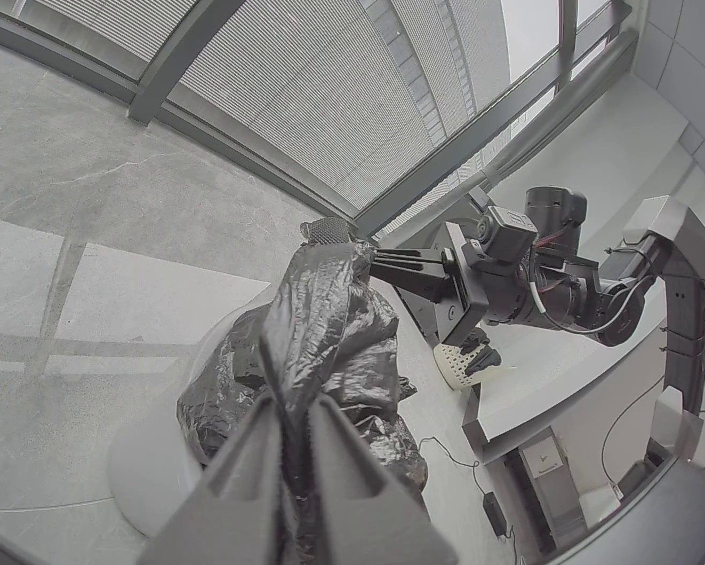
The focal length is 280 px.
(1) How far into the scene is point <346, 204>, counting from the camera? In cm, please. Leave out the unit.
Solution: 167.5
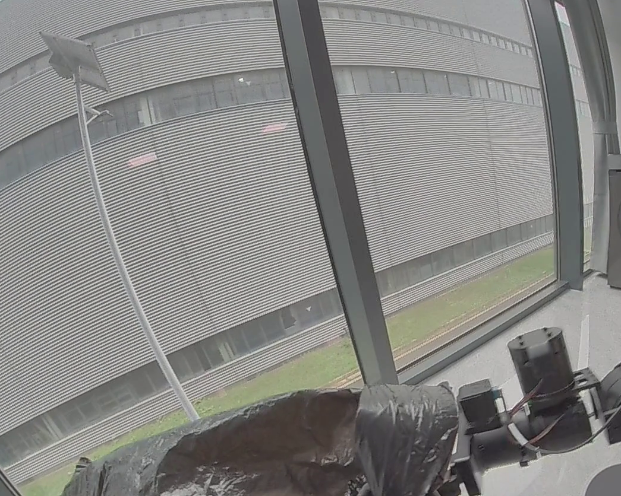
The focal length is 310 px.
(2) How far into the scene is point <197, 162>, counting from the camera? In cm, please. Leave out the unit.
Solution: 94.8
